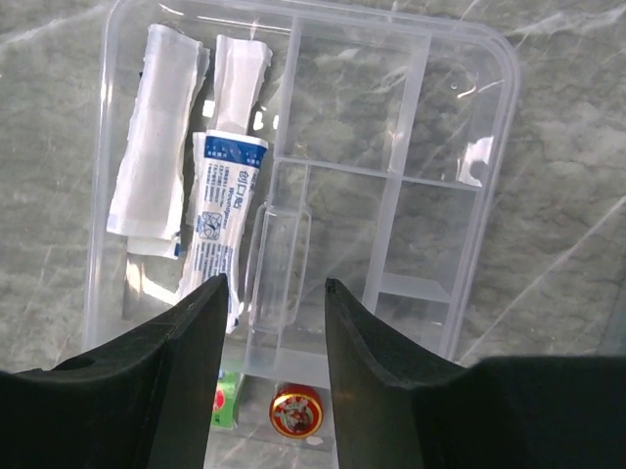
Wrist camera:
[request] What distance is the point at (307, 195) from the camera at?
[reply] 19.1 cm.
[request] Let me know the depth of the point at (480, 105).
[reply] 18.3 cm.
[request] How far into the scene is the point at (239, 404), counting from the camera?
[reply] 20.9 cm.
